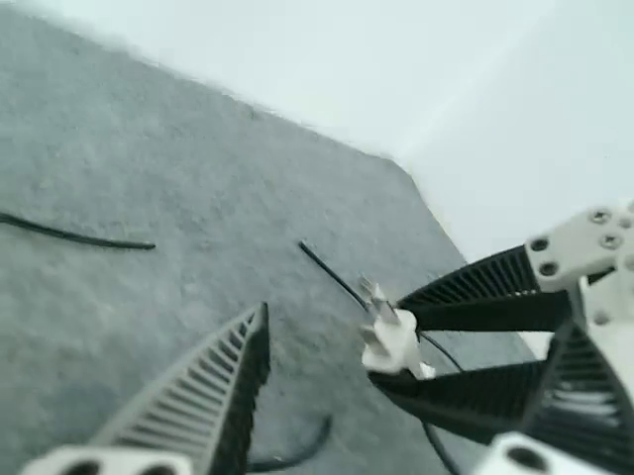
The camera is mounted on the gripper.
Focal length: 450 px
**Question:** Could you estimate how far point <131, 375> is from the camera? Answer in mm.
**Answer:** about 207 millimetres

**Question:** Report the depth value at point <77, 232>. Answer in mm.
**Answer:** about 236 millimetres

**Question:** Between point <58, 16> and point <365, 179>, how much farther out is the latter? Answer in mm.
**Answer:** about 162 millimetres

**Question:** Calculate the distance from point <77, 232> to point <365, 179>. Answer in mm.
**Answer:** about 328 millimetres

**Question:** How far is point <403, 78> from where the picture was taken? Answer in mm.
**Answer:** about 642 millimetres

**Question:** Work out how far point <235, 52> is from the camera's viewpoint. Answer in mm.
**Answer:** about 495 millimetres

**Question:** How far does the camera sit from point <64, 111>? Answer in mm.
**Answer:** about 283 millimetres

